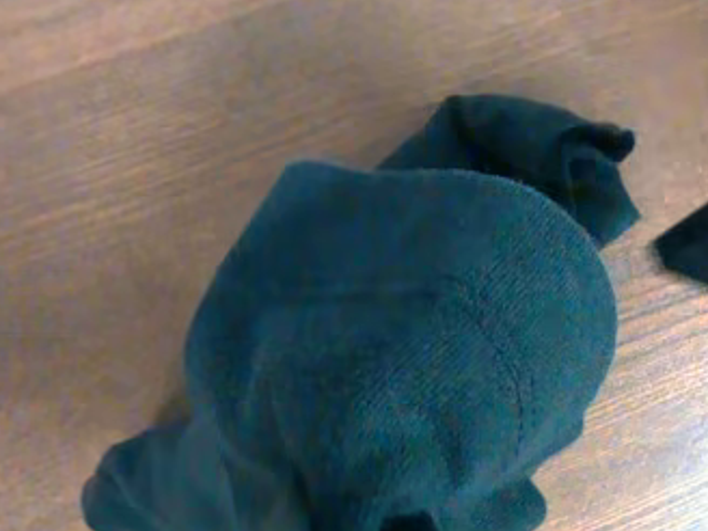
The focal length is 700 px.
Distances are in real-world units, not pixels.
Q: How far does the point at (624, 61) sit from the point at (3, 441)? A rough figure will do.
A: Looks like 40 cm.
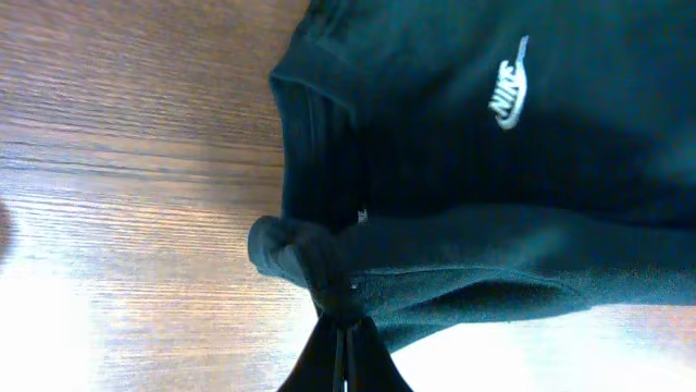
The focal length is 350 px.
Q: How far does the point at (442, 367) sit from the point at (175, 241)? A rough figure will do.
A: Looks like 22 cm.
